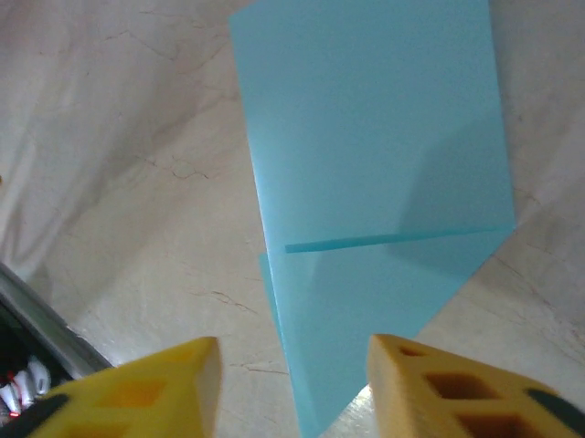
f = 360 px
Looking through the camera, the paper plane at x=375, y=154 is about 14 cm away.
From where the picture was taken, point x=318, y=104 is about 15 cm away.
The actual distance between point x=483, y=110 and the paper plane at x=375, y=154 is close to 4 cm.
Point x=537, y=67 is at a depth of 12 cm.
